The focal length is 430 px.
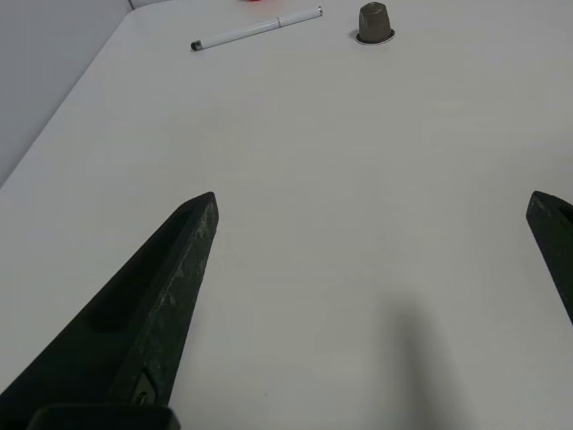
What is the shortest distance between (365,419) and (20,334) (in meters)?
0.187

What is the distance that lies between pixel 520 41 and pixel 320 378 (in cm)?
30.4

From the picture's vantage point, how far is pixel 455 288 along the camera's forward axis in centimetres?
19.3

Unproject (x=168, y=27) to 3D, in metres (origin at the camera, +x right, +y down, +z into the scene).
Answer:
(-0.132, -0.212, 0.494)

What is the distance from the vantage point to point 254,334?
205mm

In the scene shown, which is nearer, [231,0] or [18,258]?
[18,258]

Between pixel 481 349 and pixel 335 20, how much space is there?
13.90 inches

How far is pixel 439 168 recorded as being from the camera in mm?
247

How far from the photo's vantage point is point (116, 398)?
0.069 m

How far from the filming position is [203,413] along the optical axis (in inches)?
7.32

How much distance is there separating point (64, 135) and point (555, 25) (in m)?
0.419

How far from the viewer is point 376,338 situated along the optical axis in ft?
0.615

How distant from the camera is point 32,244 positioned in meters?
0.289

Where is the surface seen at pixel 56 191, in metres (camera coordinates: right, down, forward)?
(-0.164, -0.017, 0.323)

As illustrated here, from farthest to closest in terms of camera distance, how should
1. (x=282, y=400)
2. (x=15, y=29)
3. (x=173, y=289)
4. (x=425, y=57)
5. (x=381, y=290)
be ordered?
(x=15, y=29), (x=425, y=57), (x=381, y=290), (x=282, y=400), (x=173, y=289)

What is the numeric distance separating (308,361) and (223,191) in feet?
0.429

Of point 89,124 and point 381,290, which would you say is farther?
point 89,124

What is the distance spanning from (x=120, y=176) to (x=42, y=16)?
8.20 inches

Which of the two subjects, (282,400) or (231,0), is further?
(231,0)

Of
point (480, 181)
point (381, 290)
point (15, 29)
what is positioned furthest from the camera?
point (15, 29)

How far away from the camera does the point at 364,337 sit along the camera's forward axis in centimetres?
18.9

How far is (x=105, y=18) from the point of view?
1.671 feet

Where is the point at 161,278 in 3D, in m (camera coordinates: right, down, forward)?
(-0.025, 0.013, 0.091)
